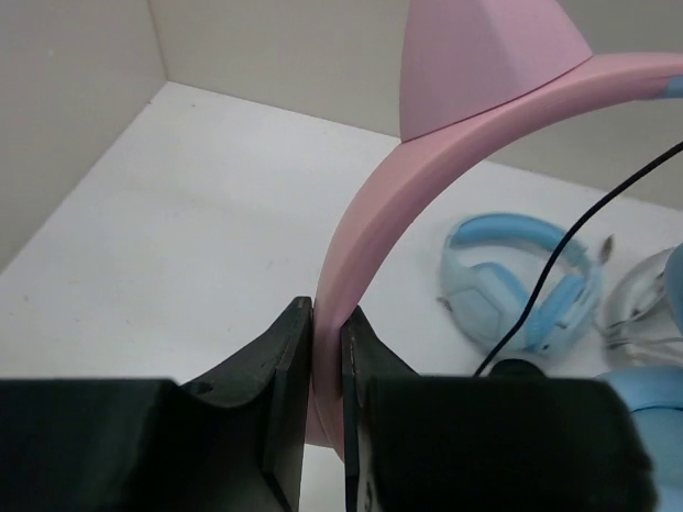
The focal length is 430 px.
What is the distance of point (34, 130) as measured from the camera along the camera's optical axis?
0.51 m

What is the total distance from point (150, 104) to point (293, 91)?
9.47 inches

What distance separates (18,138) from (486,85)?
571mm

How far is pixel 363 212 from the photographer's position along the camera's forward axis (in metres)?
0.11

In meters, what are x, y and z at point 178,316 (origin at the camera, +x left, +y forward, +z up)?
(0.193, 0.512, -0.073)

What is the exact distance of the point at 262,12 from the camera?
2.093 feet

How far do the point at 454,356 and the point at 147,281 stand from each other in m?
0.39

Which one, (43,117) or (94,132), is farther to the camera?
(94,132)

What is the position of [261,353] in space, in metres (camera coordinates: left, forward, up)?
(0.018, 0.098, -0.022)

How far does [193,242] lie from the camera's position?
57.5 cm

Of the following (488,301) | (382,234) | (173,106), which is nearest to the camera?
(382,234)

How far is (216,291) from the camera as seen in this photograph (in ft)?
1.76

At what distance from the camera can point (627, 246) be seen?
663 millimetres

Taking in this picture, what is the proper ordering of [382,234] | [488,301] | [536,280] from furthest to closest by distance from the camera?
[536,280], [488,301], [382,234]

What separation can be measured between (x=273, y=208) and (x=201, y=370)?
25.2cm

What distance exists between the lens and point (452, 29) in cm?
10.2

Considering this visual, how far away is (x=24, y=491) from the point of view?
30mm

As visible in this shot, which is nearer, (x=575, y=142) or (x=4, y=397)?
(x=4, y=397)

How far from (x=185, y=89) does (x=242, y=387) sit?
79.6 centimetres

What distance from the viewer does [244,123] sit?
2.377 feet

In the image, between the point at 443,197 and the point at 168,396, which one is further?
the point at 443,197

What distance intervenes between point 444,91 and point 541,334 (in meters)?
0.44

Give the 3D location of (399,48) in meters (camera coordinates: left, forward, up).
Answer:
(-0.085, 0.632, 0.303)
